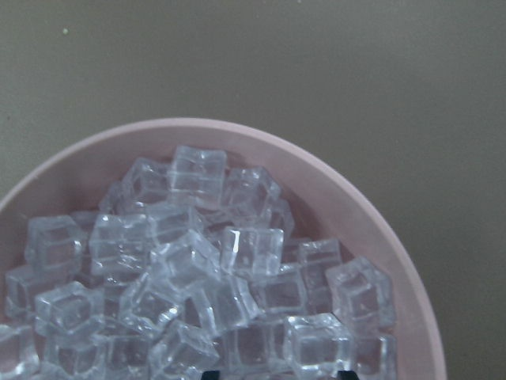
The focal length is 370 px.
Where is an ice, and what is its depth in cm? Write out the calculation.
Position in the image: (360, 288)
Endpoints: (354, 259), (369, 333)
Apparent span = sqrt((369 - 354)^2 + (333 - 259)^2) = 76 px
True span ≈ 3.1 cm
Depth = focal length * true span / apparent span = 370 * 3.1 / 76 = 15.1 cm
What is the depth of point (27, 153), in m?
0.27
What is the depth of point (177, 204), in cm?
16.9
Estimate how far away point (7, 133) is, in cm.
27.5
